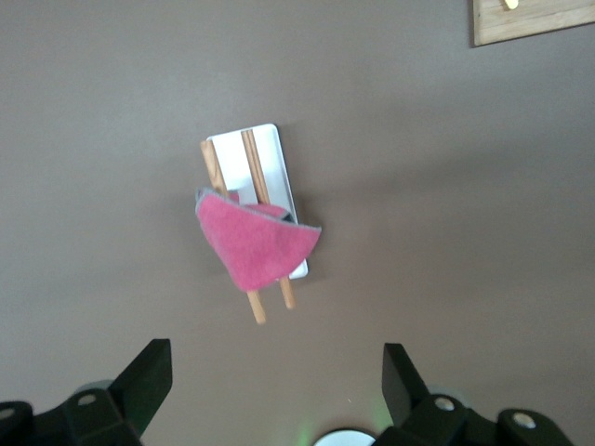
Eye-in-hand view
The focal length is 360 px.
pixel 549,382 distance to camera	25.4 in
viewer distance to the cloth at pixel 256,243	16.7 in
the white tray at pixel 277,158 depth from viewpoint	20.7 in
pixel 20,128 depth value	20.3 in
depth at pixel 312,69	19.2 in
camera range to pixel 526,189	21.0 in
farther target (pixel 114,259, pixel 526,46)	pixel 114,259
